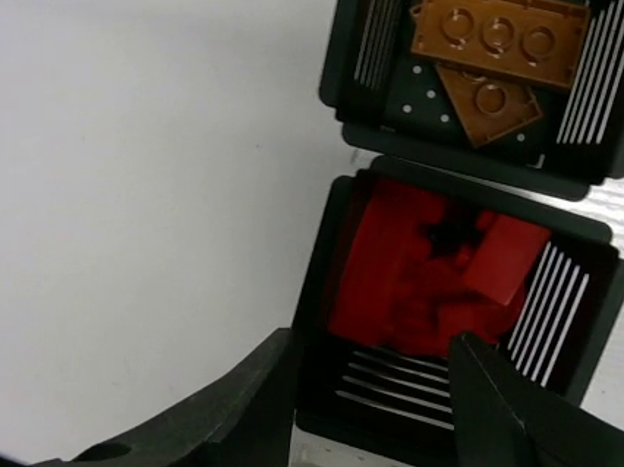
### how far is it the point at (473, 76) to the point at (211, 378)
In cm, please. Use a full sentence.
Measured in 3D, the distance from the point at (473, 76) to the point at (211, 378) is 19 centimetres.

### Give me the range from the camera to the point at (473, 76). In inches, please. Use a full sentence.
The camera sees the point at (473, 76) at a depth of 9 inches.

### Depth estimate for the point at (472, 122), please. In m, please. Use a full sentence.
The point at (472, 122) sits 0.24 metres from the camera.

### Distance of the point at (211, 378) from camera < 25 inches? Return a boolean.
True

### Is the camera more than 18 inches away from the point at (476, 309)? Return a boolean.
False

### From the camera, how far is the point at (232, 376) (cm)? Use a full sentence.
The estimated depth of the point at (232, 376) from the camera is 11 centimetres.

